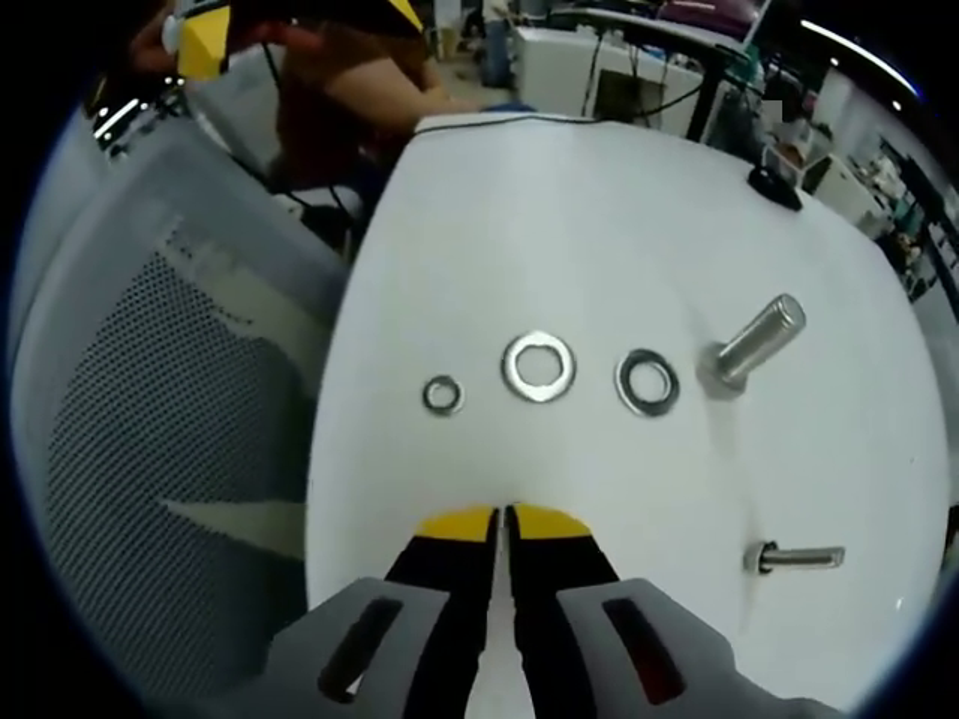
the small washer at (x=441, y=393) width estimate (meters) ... 0.018
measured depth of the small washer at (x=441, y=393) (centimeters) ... 14.7
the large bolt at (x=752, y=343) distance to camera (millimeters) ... 109
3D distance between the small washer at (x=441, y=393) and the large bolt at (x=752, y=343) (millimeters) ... 149
